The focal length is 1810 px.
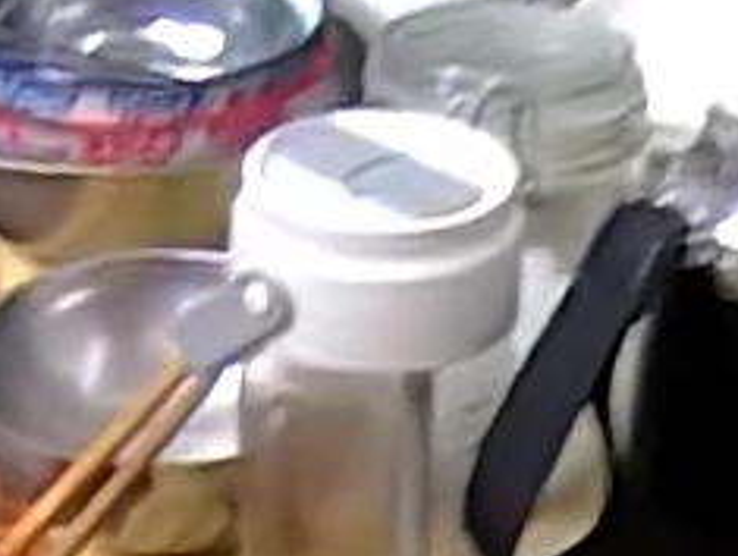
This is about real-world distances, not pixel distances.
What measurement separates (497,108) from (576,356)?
0.14 m

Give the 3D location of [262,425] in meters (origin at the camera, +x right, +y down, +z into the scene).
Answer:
(-0.034, 0.047, 0.581)

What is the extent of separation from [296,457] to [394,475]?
0.03m

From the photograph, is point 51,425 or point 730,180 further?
point 51,425

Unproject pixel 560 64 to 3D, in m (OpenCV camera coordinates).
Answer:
(0.063, -0.071, 0.618)

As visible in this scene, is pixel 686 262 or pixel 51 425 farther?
pixel 51 425

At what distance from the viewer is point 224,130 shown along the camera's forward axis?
0.79m

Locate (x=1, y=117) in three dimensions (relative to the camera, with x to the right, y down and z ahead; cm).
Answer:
(-16.6, -7.3, 81.0)

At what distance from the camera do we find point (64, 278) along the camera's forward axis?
0.69 metres

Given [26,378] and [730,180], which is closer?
[730,180]

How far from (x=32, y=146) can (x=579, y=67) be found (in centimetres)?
29.2

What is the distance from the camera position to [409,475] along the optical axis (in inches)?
22.96

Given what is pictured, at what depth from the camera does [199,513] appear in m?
0.61

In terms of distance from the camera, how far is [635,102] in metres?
0.61

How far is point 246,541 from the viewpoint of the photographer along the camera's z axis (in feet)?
2.03

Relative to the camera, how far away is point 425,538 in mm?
580

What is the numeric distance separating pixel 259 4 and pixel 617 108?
32.2 cm

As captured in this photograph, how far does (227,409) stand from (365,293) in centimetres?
18.5

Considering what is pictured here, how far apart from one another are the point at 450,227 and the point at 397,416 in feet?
0.29

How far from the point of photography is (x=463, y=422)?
528 millimetres

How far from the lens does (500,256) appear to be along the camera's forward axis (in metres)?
0.49
